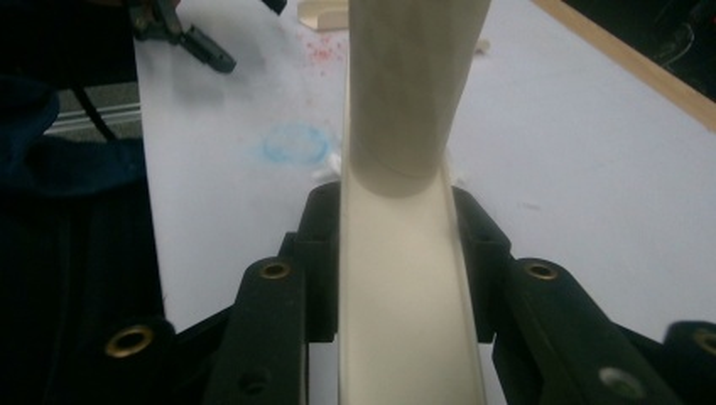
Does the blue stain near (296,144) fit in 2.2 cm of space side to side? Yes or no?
No.
